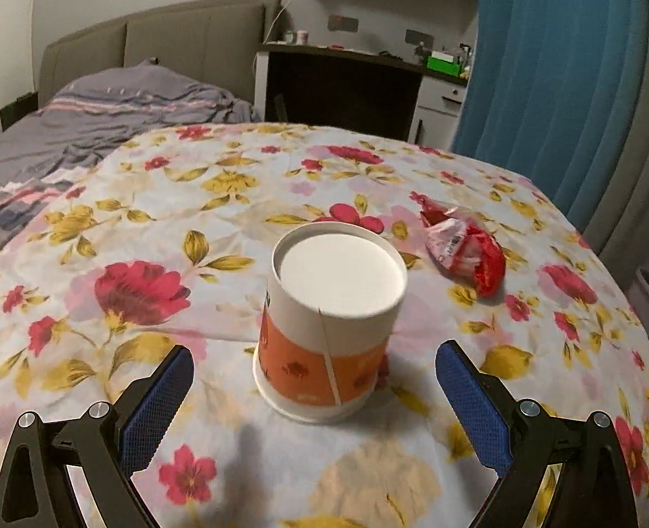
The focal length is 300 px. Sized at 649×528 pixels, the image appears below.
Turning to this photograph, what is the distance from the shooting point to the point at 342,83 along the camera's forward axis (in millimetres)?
1335

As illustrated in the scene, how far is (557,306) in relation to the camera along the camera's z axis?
233 mm

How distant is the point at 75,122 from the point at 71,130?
0.121 meters

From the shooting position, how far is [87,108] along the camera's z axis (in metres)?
0.987

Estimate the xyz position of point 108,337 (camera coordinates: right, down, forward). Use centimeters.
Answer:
(-13.8, 4.8, 15.2)

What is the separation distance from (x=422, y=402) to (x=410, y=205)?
0.766ft

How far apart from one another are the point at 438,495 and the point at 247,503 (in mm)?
94

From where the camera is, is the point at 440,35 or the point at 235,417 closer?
the point at 235,417

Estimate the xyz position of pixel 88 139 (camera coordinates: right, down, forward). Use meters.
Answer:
(-0.823, -0.441, 0.745)

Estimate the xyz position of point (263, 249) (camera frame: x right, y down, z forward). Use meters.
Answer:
(-0.050, -0.011, 0.240)

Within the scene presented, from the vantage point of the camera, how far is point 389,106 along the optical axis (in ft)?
4.260

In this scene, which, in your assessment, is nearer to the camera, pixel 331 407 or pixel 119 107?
pixel 331 407

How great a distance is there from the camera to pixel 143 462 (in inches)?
2.43

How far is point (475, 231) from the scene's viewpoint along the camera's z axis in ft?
0.755

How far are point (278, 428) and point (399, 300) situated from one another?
0.091 meters

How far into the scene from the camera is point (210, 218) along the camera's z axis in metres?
0.264

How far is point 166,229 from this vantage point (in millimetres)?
243

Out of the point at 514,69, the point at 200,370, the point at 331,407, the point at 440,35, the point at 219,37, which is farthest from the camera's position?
the point at 440,35

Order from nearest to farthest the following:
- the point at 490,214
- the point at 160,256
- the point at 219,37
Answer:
the point at 160,256
the point at 490,214
the point at 219,37

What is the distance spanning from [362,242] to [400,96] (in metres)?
1.400

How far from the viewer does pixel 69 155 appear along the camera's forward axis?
57.0cm

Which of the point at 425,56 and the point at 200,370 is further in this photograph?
the point at 425,56

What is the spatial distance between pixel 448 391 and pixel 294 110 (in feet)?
5.391
